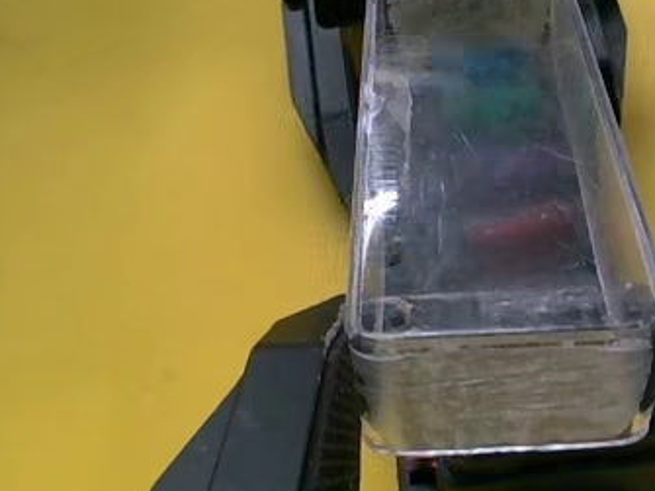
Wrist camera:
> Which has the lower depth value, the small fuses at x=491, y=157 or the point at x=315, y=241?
The small fuses at x=491, y=157 and the point at x=315, y=241 differ in depth, and the closer of them is the small fuses at x=491, y=157.
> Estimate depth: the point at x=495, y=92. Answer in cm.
The range from the camera to the point at x=495, y=92 is 11.7cm.
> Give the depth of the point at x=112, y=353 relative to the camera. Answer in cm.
The camera sees the point at x=112, y=353 at a depth of 16.2cm.
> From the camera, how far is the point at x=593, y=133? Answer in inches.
The point at x=593, y=133 sits 4.2in from the camera.
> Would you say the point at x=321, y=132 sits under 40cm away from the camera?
yep
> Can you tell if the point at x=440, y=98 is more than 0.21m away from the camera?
nope
